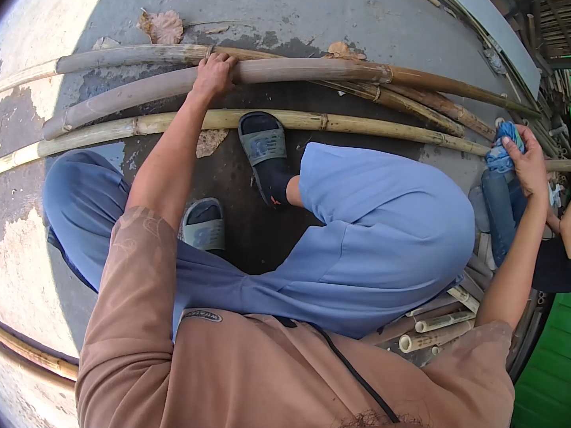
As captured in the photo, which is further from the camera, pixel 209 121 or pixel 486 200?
pixel 486 200

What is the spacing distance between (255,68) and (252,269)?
0.552 metres

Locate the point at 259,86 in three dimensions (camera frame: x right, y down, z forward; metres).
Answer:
(-0.090, -0.383, 0.665)

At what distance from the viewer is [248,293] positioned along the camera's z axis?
0.375m

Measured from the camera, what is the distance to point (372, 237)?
0.771 ft

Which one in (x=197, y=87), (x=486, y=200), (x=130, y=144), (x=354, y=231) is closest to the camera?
(x=354, y=231)

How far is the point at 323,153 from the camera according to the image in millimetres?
396

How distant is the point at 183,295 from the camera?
1.057ft

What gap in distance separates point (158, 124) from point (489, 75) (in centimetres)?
200.3

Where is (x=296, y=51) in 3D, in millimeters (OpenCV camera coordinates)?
(16, -539, 680)

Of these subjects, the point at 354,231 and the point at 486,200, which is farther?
the point at 486,200

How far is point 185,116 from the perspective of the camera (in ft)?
1.211

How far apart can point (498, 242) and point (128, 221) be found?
1.445 metres

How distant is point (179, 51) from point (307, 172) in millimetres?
523

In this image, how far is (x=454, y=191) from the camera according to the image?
0.691ft

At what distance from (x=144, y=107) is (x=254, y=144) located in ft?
1.184

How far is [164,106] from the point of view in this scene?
1.945ft

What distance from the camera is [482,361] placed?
199mm

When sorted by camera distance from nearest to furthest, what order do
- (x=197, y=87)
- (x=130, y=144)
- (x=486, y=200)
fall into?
1. (x=197, y=87)
2. (x=130, y=144)
3. (x=486, y=200)

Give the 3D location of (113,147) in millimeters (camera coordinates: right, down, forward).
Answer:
(-512, -193, 564)

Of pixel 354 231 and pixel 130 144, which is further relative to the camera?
pixel 130 144

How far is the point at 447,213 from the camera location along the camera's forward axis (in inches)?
7.80

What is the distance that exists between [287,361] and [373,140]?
754mm
